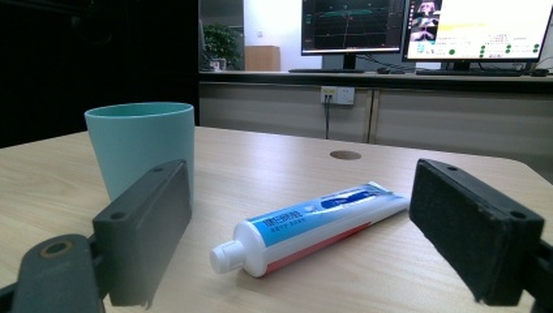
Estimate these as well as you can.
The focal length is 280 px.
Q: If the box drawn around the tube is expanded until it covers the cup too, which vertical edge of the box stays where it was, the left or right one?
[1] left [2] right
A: [2]
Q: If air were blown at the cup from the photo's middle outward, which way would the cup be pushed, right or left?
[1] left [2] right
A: [1]
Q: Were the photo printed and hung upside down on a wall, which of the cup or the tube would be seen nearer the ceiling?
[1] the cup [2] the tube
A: [2]
